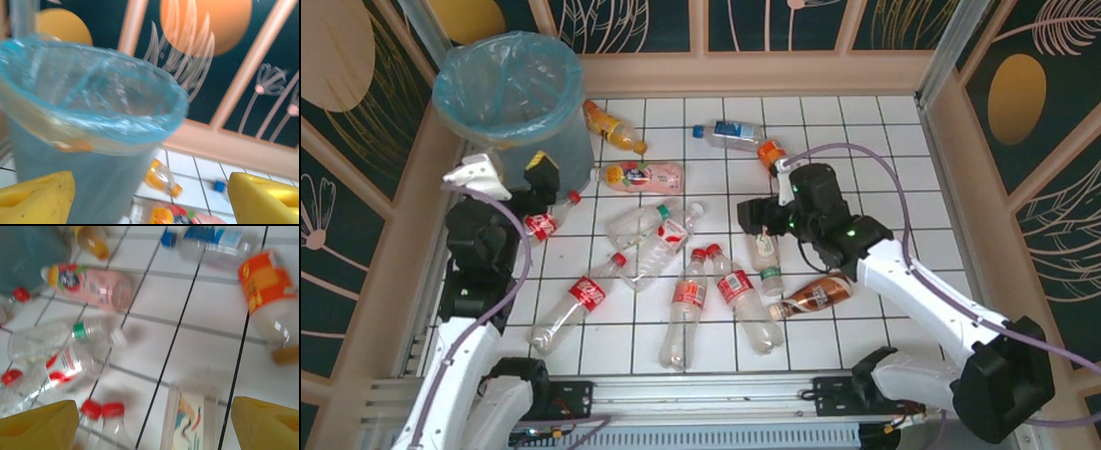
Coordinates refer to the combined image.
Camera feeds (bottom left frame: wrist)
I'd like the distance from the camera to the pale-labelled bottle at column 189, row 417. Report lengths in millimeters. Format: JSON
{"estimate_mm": 193}
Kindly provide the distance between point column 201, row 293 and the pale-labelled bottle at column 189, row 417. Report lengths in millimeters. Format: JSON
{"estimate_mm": 212}
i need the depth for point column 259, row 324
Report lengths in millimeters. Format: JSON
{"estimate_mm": 246}
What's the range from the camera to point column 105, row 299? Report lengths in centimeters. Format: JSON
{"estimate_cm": 30.2}
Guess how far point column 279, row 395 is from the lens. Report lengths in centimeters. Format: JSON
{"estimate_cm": 23.1}
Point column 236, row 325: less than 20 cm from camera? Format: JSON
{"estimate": false}
